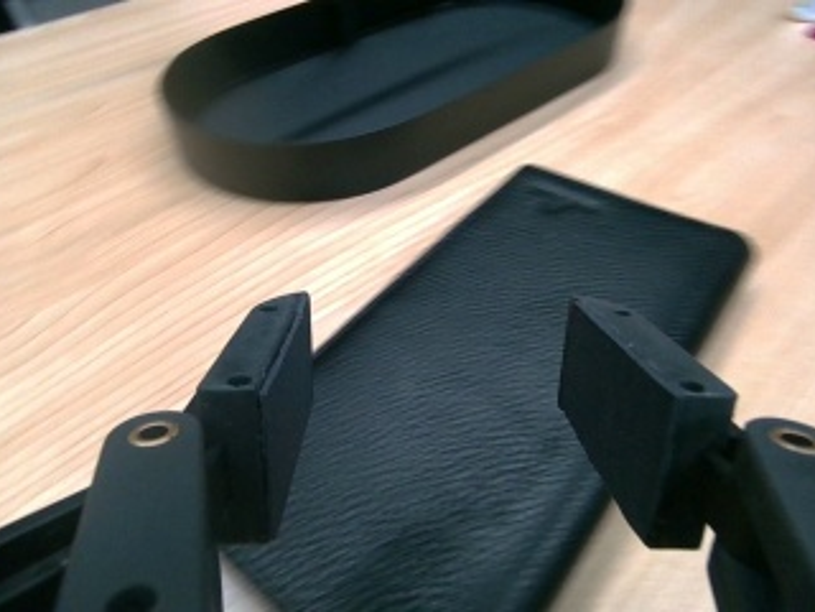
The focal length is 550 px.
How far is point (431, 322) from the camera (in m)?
0.19
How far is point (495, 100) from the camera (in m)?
0.26
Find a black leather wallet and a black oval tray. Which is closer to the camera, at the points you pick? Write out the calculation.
Black leather wallet: at (446, 503), depth ~ 14.5 cm
Black oval tray: at (342, 90), depth ~ 32.4 cm
Depths: 14.5 < 32.4
Answer: black leather wallet
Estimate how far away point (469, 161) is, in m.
0.27
